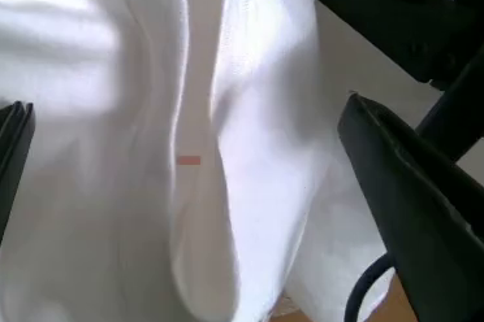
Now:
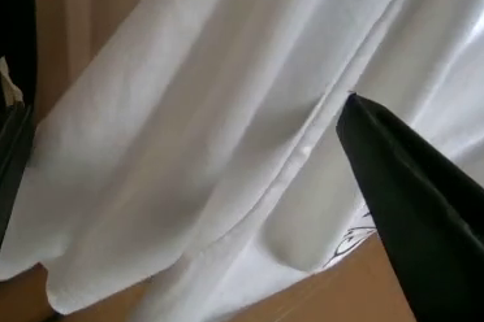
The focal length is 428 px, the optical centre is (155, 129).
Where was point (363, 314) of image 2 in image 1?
out of view
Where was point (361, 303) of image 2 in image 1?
out of view
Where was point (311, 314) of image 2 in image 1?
out of view
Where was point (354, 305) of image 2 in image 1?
out of view
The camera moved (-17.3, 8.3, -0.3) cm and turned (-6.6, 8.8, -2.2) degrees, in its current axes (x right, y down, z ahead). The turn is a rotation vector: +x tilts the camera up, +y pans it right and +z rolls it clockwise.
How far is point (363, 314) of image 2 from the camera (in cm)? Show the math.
Match in image 1: out of view, so can't triangulate
Estimated depth ≈ 114.5 cm
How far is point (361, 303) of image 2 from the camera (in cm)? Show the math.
Match in image 1: out of view, so can't triangulate
Estimated depth ≈ 115.8 cm
